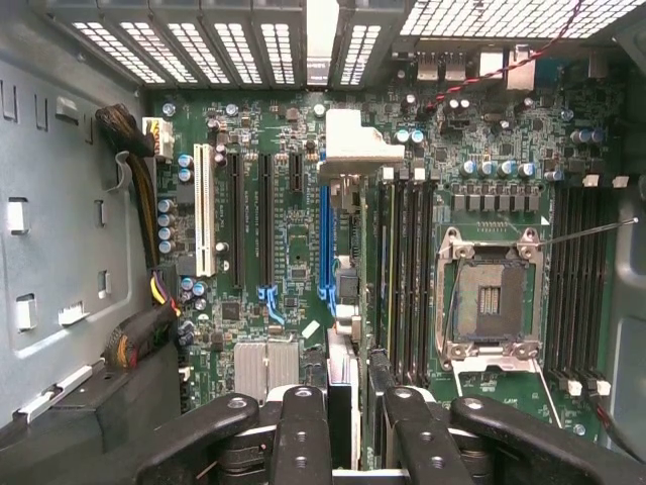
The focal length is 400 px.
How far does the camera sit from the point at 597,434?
29.5 centimetres

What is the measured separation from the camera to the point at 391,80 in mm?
264

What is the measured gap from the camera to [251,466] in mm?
97

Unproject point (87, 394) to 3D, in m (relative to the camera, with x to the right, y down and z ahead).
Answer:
(-0.105, 0.066, 0.177)

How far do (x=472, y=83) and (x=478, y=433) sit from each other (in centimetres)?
22.3

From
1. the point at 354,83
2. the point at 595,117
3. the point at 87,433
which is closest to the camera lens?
the point at 87,433

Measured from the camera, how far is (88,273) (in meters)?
0.20

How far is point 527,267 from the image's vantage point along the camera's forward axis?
27.8 centimetres

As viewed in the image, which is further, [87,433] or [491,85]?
[491,85]

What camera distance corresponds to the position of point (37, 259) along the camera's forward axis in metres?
0.16

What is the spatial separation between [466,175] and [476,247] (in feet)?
0.16

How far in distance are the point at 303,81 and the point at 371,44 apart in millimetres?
68

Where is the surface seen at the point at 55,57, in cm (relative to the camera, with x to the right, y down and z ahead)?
(-11.8, -8.4, 17.4)

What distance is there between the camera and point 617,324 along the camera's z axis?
281mm

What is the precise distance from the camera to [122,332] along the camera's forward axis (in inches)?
8.21

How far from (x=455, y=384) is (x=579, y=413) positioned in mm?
99
